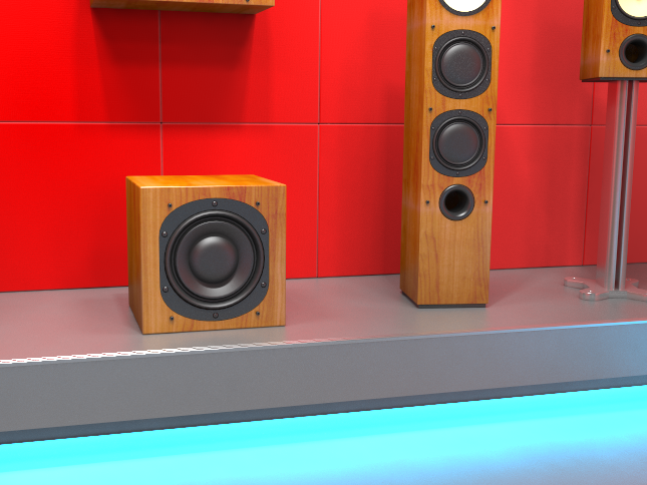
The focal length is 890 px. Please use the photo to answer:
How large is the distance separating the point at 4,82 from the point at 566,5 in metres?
1.84

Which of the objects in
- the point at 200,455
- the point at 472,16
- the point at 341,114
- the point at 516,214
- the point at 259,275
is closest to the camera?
the point at 200,455

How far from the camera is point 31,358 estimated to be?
192cm

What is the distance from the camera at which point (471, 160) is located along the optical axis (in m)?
2.44

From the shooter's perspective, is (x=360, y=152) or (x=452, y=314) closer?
(x=452, y=314)

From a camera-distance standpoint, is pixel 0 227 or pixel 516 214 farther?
pixel 516 214

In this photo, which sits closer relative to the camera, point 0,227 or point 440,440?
point 440,440

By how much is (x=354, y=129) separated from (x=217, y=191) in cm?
85

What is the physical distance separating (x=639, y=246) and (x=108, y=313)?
1.96 metres

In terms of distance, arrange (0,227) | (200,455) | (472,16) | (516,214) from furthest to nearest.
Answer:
(516,214) > (0,227) > (472,16) > (200,455)

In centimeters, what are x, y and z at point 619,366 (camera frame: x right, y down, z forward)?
(78, 33, 237)

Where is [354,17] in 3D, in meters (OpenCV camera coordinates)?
(0.10, -0.71, 2.83)

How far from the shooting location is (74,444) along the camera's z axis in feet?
6.90

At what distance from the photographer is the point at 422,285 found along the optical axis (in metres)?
2.47

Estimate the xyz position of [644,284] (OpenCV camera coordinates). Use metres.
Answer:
(1.04, 0.13, 2.88)

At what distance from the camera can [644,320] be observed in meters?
2.37

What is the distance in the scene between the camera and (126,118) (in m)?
2.66

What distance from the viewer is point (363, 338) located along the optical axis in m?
2.14

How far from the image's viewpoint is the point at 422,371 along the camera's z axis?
7.19ft

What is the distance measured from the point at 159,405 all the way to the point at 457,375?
2.43ft

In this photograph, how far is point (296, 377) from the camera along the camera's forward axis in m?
2.09

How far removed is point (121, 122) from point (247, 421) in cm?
99

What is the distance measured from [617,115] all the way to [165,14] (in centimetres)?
136
